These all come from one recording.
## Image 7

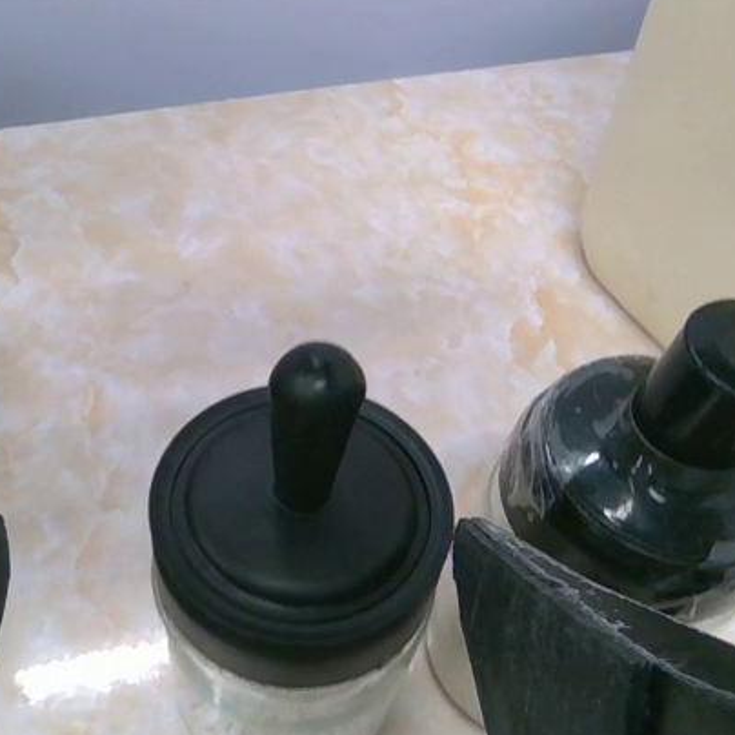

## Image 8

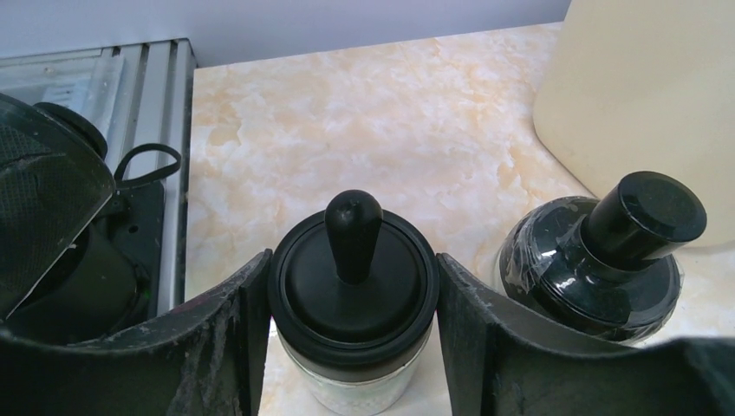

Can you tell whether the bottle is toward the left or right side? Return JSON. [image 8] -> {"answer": "right"}
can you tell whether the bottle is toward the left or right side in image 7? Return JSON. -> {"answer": "right"}
